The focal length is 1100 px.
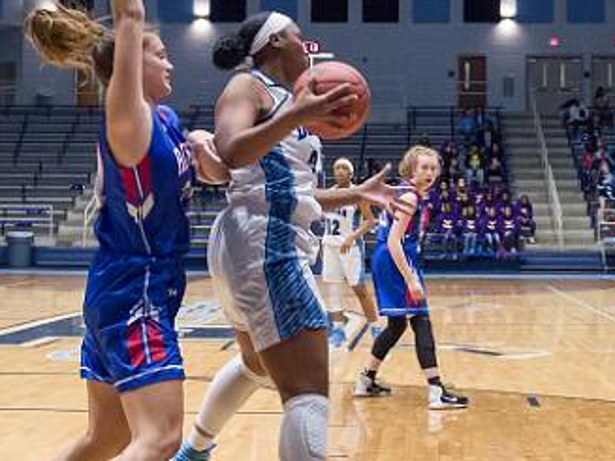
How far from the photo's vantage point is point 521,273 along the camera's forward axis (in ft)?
75.3

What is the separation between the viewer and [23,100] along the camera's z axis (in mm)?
31579

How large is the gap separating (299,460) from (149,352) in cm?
63

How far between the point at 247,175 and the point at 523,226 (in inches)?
828

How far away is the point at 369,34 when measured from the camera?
31.8 metres

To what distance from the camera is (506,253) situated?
2335cm

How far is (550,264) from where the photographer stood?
2361 cm

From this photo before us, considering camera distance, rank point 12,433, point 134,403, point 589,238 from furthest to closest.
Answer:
point 589,238, point 12,433, point 134,403

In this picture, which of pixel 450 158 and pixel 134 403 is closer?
pixel 134 403

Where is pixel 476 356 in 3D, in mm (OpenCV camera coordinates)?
(1439, 1073, 9422)

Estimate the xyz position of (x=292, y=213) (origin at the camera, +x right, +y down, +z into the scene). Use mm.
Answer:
(-49, -54, 3481)

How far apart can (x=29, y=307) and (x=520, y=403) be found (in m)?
8.43

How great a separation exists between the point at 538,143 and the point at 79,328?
1958cm

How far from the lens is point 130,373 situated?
2.97 m

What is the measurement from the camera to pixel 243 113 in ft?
10.3

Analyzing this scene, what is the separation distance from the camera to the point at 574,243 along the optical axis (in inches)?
985

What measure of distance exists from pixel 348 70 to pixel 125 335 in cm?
104

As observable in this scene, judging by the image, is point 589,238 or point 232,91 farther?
point 589,238

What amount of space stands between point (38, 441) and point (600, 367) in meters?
4.89

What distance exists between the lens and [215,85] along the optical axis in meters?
31.5

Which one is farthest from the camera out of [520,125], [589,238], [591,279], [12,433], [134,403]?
[520,125]

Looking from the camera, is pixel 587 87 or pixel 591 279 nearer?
pixel 591 279

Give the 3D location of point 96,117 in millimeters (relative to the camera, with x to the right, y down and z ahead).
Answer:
(-5943, -3183, 30761)
